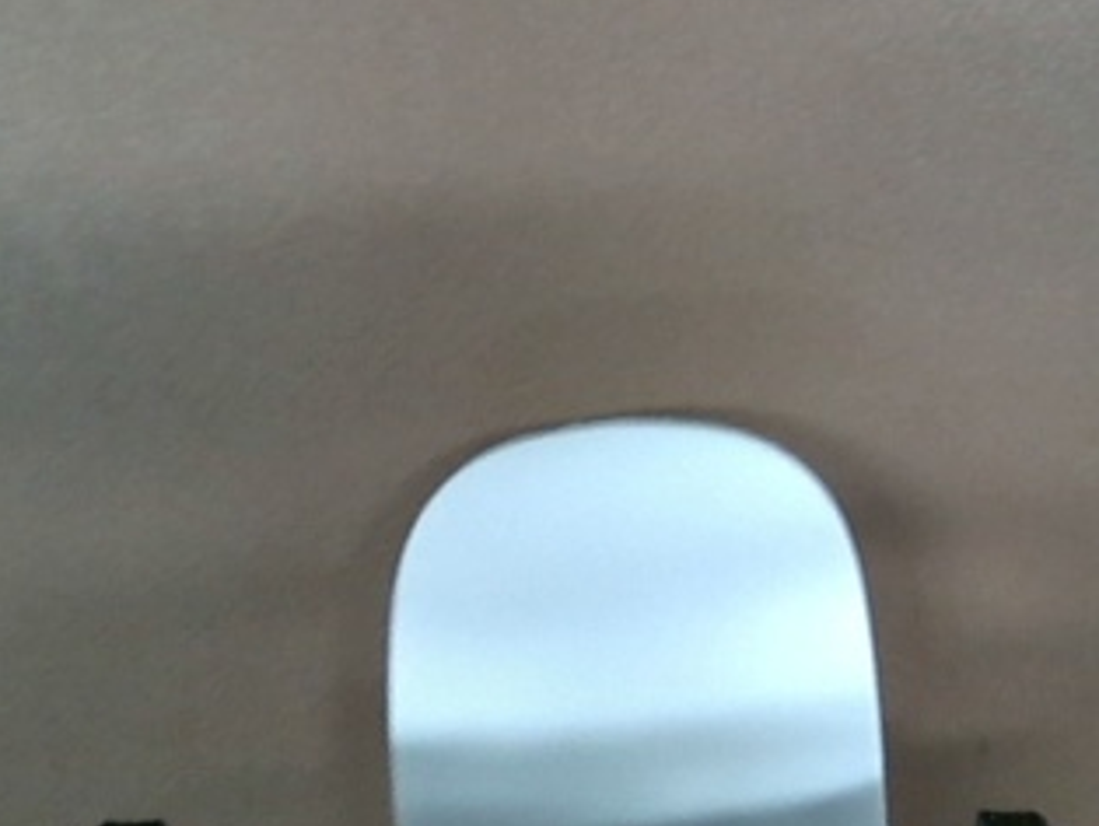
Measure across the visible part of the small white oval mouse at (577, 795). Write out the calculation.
Real span ≈ 5.9 cm
Opposite edges: (397, 804), (883, 780)
Span in pixels = √((883 − 397)² + (804 − 780)²) = 487 px
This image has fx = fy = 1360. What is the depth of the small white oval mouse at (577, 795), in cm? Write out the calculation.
Depth = focal length × real span / span in pixels = 1360 × 5.9 / 487 = 16.5 cm
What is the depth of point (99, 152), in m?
0.168
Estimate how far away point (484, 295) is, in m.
0.170
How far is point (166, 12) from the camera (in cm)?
16.5
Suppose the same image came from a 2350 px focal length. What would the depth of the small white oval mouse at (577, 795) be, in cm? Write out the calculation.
Depth = focal length × real span / span in pixels = 2350 × 5.9 / 487 = 28.5 cm
